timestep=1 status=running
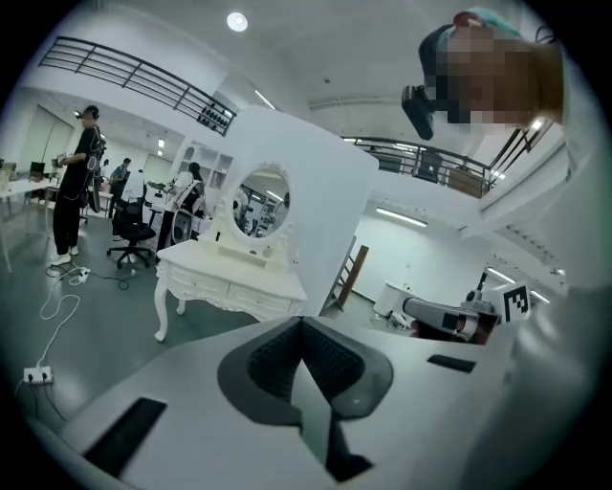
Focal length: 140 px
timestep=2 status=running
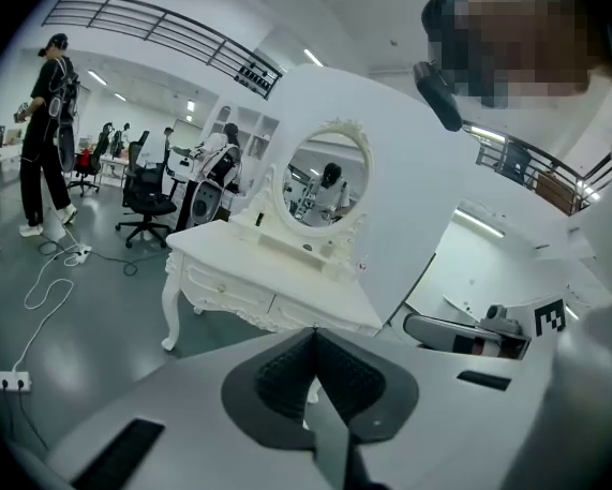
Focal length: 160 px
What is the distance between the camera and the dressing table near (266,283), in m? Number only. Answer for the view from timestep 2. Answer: 0.59
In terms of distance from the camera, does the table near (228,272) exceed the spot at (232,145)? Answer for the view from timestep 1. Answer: Nope
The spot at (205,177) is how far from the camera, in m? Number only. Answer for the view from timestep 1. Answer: 2.05
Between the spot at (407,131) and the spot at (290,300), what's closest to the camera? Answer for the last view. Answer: spot at (290,300)
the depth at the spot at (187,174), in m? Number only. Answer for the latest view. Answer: 1.49
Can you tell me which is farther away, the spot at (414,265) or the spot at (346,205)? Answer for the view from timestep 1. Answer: spot at (414,265)
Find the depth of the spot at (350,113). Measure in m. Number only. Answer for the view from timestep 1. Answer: 4.29
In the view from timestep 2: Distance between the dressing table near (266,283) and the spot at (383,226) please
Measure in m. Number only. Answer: 0.79
